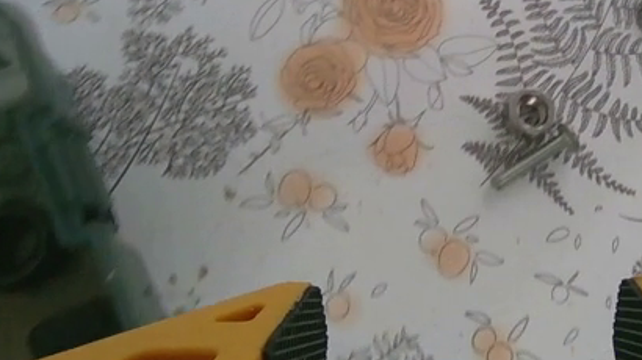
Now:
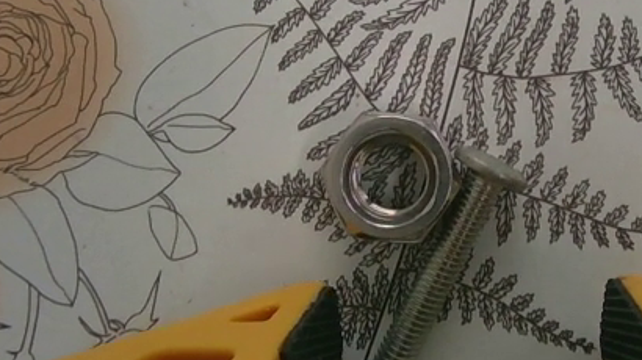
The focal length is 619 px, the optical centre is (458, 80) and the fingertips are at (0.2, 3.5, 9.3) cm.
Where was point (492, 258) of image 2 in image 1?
[548, 163]
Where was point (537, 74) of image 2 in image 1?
[588, 107]
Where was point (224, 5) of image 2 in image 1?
[485, 29]
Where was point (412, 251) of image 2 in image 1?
[520, 147]
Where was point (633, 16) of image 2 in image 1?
[628, 103]
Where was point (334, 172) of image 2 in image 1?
[512, 101]
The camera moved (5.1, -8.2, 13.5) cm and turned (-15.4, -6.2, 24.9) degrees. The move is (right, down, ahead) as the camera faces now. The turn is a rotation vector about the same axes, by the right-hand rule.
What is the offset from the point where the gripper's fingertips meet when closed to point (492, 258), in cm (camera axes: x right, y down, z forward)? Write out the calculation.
Same point in image 1: (548, 163)
Lens distortion: small
Corrected for the turn = (548, 163) rotated by (15.4, 6.2, -24.9) degrees = (608, -61)
Parallax in y = -61 - 258 = -319 px
Pixels from centre = -61 - 80 = -141 px
Depth = (focal length · move down - pixels from centre · move ahead) / parallax = (619 · (-8.2) - (-141) · 13.5) / (-319) = (-5075.8 - (-1903.5)) / (-319) = -3172.3 / (-319) = 9.9 cm
Right of the camera = (x - centre x) · depth / focal length = (492 - 458) · 9.9 / 619 = 0.5 cm
Down from the camera = (y - centre y) · depth / focal length = (258 - 80) · 9.9 / 619 = 2.8 cm
Offset = (right, down, depth) - fingertips = (0.5, 2.8, 9.9) - (0.2, 3.5, 9.3) = (0.3, -0.7, 0.6) cm
Between the fingers? maybe
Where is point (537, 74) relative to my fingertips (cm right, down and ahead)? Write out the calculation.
Same point in image 1: (588, 107)
Lens distortion: small
Corrected for the turn = (588, 107) rotated by (15.4, 6.2, -24.9) degrees = (626, -136)
Parallax in y = -136 - 74 = -210 px
Pixels from centre = -136 - 80 = -216 px
Depth = (focal length · move down - pixels from centre · move ahead) / parallax = (619 · (-8.2) - (-216) · 13.5) / (-210) = (-5075.8 - (-2916)) / (-210) = -2159.8 / (-210) = 10.3 cm
Right of the camera = (x - centre x) · depth / focal length = (537 - 458) · 10.3 / 619 = 1.3 cm
Down from the camera = (y - centre y) · depth / focal length = (74 - 80) · 10.3 / 619 = -0.1 cm
Offset = (right, down, depth) - fingertips = (1.3, -0.1, 10.3) - (0.2, 3.5, 9.3) = (1.1, -3.6, 1.0) cm
Between the fingers? no
